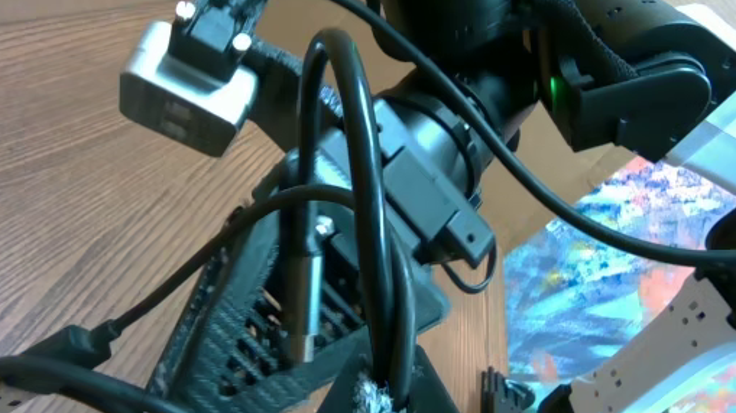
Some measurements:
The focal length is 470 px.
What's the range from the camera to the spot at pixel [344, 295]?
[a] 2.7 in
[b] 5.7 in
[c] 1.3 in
b

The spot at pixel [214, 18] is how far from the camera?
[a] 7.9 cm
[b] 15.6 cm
b

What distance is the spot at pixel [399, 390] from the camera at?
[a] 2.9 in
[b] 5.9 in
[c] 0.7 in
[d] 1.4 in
a

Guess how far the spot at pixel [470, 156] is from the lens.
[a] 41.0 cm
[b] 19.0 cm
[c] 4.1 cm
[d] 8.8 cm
b

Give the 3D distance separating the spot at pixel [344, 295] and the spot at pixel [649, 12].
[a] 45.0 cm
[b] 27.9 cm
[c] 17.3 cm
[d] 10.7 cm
c

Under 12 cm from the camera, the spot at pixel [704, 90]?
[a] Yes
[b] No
b

